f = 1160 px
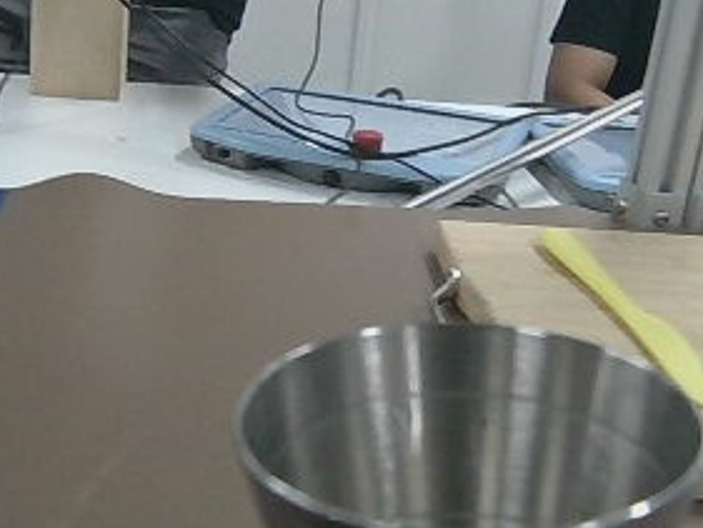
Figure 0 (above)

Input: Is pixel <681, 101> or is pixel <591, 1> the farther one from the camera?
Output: pixel <591, 1>
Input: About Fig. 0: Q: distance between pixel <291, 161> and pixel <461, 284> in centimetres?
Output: 50.4 centimetres
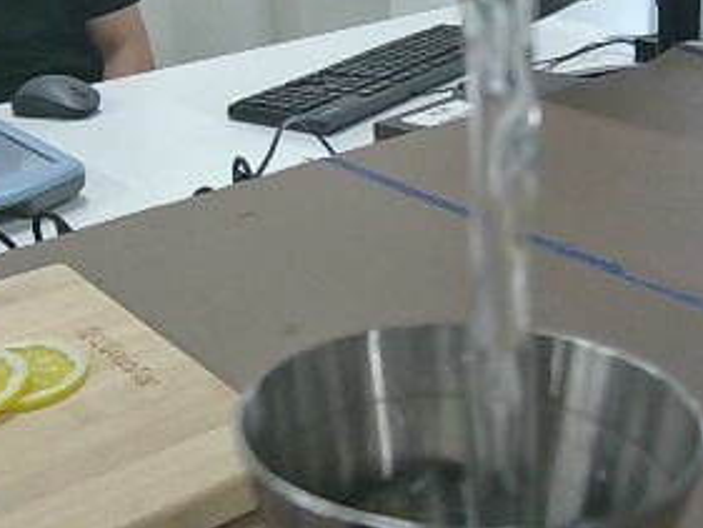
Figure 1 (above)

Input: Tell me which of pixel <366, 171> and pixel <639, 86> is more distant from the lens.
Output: pixel <639, 86>
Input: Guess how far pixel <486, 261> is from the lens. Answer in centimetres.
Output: 14.3 centimetres
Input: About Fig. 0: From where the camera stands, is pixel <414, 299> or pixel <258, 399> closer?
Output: pixel <258, 399>
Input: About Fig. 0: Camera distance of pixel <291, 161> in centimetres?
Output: 103.9 centimetres
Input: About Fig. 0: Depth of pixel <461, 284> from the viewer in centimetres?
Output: 55.7 centimetres
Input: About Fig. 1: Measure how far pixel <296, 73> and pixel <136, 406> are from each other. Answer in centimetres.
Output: 99.9 centimetres
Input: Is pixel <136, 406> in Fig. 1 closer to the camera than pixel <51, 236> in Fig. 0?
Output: yep
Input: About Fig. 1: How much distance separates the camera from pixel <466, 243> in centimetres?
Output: 67.1 centimetres
